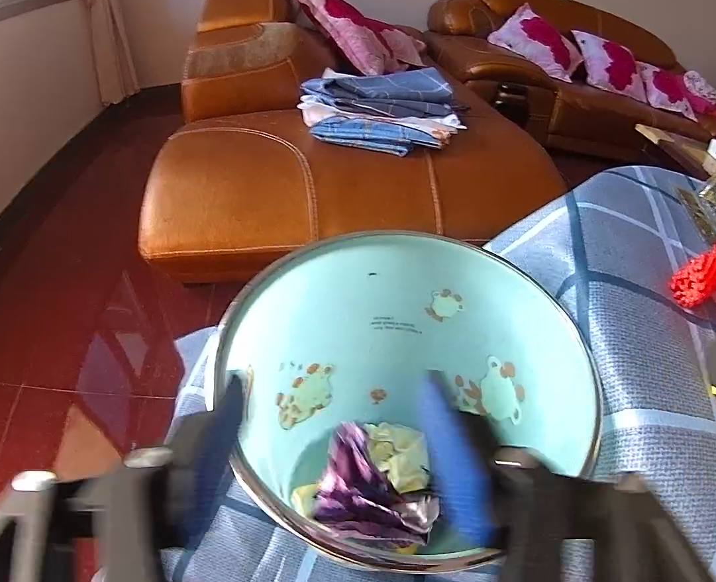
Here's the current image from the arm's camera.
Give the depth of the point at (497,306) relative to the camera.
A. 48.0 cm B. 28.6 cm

B. 28.6 cm

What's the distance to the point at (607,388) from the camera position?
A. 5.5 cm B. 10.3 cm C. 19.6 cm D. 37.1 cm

C. 19.6 cm

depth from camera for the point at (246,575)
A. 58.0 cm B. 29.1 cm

B. 29.1 cm

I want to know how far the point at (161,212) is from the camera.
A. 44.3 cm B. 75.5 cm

B. 75.5 cm

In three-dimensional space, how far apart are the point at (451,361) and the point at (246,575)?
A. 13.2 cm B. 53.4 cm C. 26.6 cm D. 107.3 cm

C. 26.6 cm

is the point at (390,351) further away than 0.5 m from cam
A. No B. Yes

A. No

